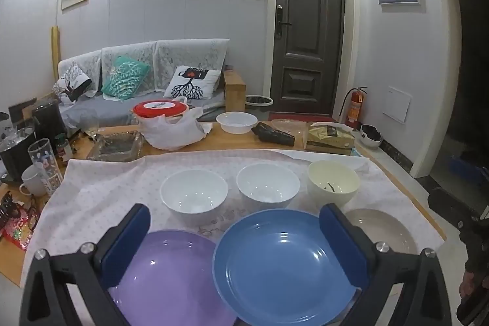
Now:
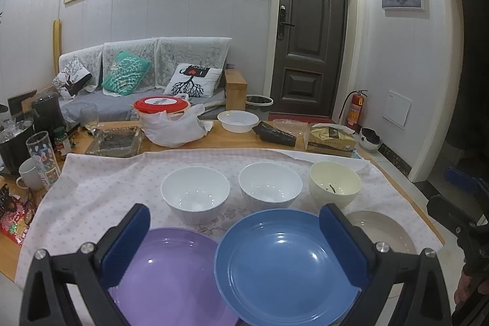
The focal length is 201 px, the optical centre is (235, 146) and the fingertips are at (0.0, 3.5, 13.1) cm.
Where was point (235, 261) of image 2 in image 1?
[233, 262]
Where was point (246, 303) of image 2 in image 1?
[244, 303]
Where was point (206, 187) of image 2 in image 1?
[204, 189]
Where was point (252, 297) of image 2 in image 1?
[250, 297]
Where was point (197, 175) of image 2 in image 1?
[196, 177]
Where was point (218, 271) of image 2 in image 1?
[216, 272]
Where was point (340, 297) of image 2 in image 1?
[339, 295]
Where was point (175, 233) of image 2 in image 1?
[175, 235]
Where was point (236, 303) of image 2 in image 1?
[235, 303]
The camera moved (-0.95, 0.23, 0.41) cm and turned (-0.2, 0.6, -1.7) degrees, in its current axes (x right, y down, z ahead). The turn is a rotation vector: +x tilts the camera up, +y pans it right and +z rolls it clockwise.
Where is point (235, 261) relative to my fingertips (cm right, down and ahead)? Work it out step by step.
Match in image 1: (233, 262)
Lens distortion: too large to triangulate
Estimated depth: about 23.6 cm
Right of the camera: about 0.1 cm
Down from the camera: about 15.4 cm
From the fingertips = (right, down, depth) - fingertips = (0.1, 15.4, 23.6) - (0.0, 3.5, 13.1) = (0.1, 11.9, 10.5) cm
Between the fingers? no
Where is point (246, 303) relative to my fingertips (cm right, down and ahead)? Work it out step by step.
Match in image 1: (244, 303)
Lens distortion: too large to triangulate
Estimated depth: about 18.2 cm
Right of the camera: about 1.3 cm
Down from the camera: about 18.4 cm
From the fingertips = (right, down, depth) - fingertips = (1.3, 18.4, 18.2) - (0.0, 3.5, 13.1) = (1.3, 14.9, 5.1) cm
Between the fingers? no
